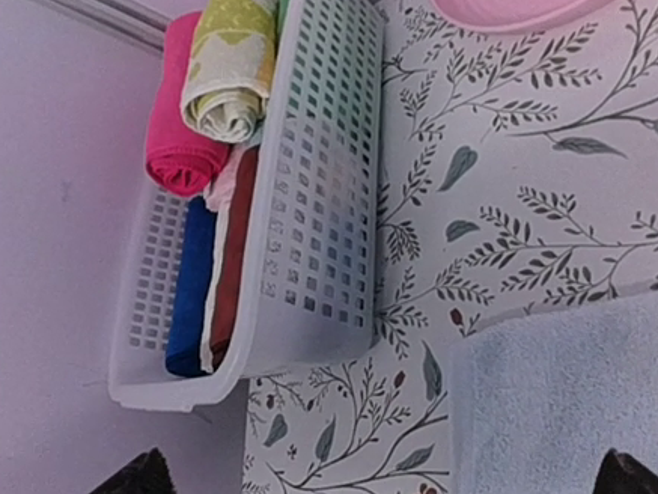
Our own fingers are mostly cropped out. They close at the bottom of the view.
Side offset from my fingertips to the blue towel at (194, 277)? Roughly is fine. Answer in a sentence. Lining my fingers up with the blue towel at (194, 277) takes a sideways move of 6 in left.
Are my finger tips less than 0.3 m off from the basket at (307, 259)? yes
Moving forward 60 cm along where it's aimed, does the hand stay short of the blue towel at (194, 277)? no
